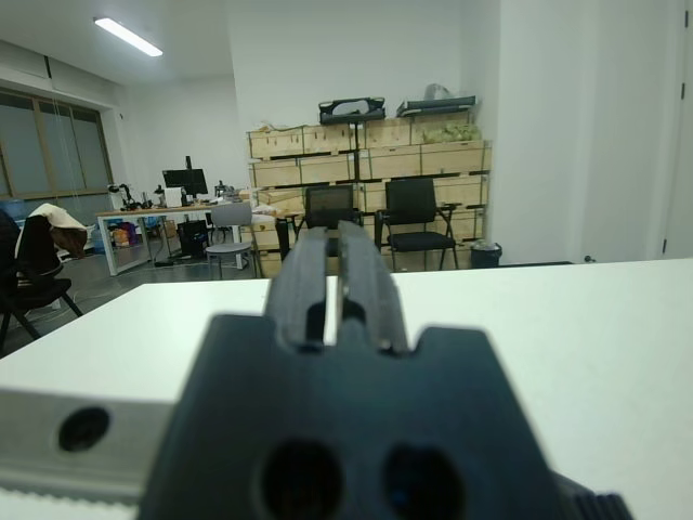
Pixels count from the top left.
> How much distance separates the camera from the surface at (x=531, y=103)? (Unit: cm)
208.0 cm
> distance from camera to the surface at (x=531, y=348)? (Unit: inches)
13.7 in
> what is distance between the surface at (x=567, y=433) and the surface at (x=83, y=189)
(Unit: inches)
203.6 in
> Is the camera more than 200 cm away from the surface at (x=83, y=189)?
yes
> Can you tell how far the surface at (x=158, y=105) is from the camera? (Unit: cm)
399.7 cm
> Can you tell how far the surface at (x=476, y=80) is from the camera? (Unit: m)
2.320 m
